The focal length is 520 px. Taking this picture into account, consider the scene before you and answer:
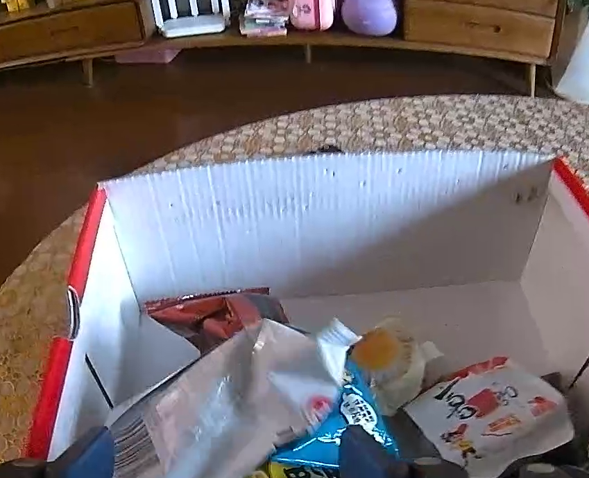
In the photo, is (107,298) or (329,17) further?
(329,17)

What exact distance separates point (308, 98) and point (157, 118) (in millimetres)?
477

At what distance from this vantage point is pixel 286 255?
324 mm

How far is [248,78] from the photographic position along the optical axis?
67.79 inches

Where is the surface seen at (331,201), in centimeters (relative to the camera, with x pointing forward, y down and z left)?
(30.3, -2.2, -2.2)

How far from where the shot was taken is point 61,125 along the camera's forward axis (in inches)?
62.92

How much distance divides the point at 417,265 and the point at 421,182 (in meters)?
0.06

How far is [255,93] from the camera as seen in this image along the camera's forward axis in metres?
1.65

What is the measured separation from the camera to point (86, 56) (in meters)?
1.66

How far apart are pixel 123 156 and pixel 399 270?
1.26 m

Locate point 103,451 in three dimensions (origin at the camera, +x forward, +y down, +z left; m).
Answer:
(0.122, 0.055, 0.050)

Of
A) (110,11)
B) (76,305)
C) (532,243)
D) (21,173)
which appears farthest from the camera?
(110,11)

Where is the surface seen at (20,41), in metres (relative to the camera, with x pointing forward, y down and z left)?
(1.601, -0.756, 0.954)

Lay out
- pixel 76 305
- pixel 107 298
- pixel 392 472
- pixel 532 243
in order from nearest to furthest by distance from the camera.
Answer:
pixel 392 472 < pixel 76 305 < pixel 107 298 < pixel 532 243

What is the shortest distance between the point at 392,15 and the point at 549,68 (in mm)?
643

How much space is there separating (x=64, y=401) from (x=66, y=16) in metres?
1.74

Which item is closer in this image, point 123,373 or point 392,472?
point 392,472

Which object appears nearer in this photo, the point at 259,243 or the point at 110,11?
the point at 259,243

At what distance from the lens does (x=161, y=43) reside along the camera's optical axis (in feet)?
5.39

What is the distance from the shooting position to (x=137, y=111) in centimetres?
161.7

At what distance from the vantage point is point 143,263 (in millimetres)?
315

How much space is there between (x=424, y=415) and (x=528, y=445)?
0.06m

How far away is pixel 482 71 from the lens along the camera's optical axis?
5.686ft
